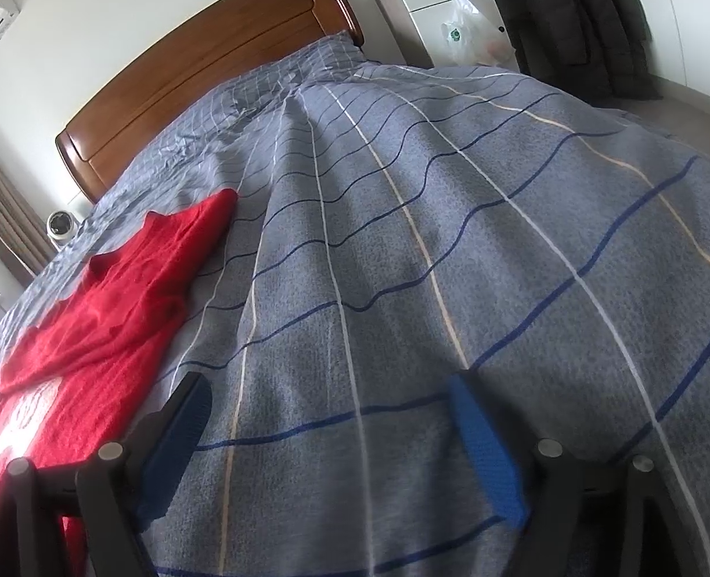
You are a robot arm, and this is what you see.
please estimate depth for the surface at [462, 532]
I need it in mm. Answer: 69 mm
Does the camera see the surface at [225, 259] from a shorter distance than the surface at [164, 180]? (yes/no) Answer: yes
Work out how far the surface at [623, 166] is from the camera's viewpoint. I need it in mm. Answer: 105 mm
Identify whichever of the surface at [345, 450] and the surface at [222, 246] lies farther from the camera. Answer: the surface at [222, 246]
